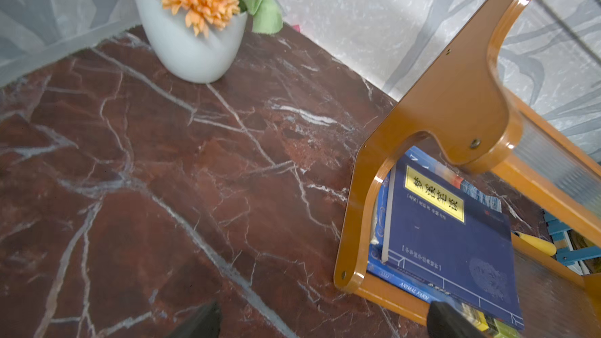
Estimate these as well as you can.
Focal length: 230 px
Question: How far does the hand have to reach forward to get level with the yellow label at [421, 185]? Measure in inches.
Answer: Looks like 7 in.

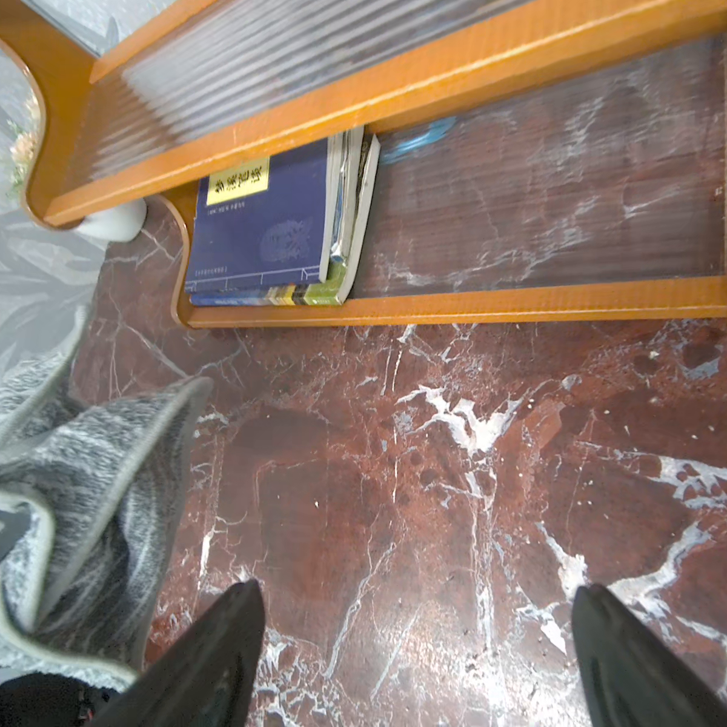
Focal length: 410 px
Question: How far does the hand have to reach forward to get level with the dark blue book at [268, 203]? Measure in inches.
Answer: Looks like 13 in.

